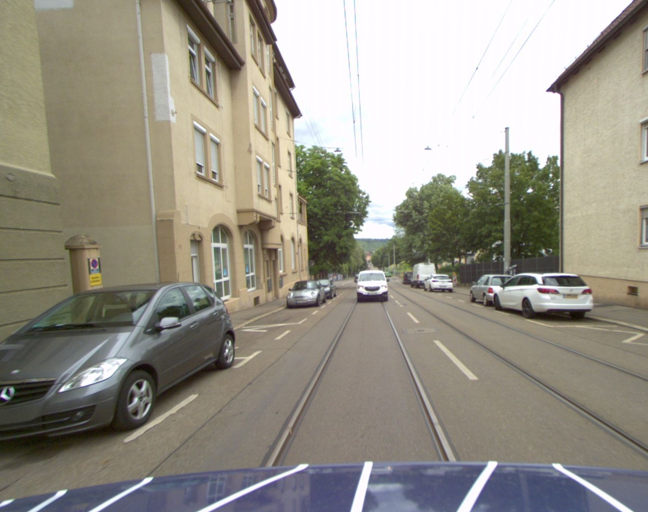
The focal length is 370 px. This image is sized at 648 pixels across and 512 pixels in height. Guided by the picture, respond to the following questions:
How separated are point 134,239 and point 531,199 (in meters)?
32.9

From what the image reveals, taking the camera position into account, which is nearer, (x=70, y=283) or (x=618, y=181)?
(x=70, y=283)

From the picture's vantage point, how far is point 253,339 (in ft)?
35.2

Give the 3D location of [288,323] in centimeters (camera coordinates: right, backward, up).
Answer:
(-122, -1360, -249)

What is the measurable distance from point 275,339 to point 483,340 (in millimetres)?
5578

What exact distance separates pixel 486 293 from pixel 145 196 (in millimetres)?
13309

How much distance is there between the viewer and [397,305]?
17930mm

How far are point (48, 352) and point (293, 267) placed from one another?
2501 cm

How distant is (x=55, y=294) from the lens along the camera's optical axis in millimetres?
7644

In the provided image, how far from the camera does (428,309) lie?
1538 cm

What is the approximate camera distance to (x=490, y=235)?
127 feet

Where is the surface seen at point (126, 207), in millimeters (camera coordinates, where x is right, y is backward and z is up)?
(-6029, -12477, 1462)

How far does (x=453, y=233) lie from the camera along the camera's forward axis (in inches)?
1849

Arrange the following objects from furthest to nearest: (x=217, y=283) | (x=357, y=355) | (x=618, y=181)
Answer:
(x=217, y=283) → (x=618, y=181) → (x=357, y=355)

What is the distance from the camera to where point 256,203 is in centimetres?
1801

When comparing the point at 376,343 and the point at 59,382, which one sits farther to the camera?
the point at 376,343

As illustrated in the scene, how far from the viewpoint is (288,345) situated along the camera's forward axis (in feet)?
30.4

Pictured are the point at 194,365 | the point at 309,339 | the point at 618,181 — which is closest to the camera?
the point at 194,365

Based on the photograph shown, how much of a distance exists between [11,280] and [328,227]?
34186 mm

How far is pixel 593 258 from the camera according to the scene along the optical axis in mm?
13406

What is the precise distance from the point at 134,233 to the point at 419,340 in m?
9.46

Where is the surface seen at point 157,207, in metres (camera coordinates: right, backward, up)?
(-5.07, -12.33, 1.47)

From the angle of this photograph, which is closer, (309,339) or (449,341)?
(449,341)
